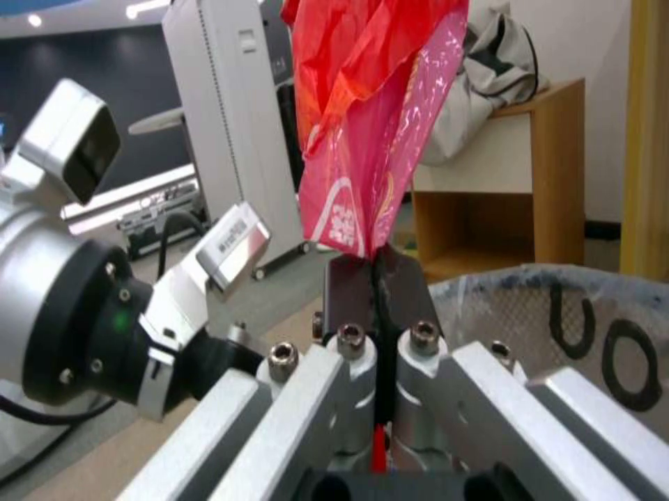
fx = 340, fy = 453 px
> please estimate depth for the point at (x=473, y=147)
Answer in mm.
890 mm
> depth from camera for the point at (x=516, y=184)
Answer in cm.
83.3 cm
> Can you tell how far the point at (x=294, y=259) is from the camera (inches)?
74.1 in
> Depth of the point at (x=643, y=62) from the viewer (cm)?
65.1 cm
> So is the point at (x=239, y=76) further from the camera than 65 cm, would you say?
Yes
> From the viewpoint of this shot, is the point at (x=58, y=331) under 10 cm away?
No
